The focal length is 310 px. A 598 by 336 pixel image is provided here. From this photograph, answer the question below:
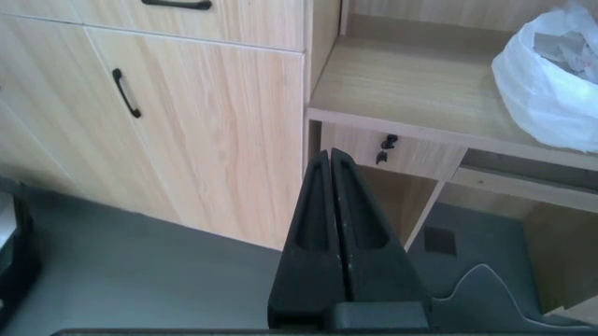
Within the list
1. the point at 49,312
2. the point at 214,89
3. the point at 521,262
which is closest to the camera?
the point at 214,89

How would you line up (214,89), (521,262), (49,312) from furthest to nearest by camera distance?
(521,262) > (49,312) > (214,89)

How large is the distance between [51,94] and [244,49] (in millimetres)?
501

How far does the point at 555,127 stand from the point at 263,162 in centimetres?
51.8

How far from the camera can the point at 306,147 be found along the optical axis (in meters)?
0.618

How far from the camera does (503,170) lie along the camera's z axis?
1.895ft

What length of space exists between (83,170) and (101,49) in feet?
1.562

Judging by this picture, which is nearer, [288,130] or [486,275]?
[288,130]

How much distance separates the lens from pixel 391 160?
60.4 cm

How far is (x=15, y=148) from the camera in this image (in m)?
0.888

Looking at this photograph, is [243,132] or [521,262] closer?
[243,132]

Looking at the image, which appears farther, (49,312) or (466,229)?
(466,229)

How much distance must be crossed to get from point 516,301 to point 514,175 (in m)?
0.618

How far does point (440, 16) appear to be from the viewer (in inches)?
29.69

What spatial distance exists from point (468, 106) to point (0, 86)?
1.013 meters

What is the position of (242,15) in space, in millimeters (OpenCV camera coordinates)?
(-84, -238, 449)

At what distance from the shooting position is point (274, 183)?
2.356 feet

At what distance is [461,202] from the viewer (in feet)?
3.739

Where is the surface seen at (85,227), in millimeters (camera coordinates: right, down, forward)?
(-747, 181, 1057)

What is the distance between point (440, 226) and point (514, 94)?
0.699 metres

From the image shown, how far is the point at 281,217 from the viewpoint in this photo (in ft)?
2.686

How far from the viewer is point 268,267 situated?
979 millimetres

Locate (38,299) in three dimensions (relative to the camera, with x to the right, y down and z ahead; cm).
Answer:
(-78.4, 37.1, 91.2)
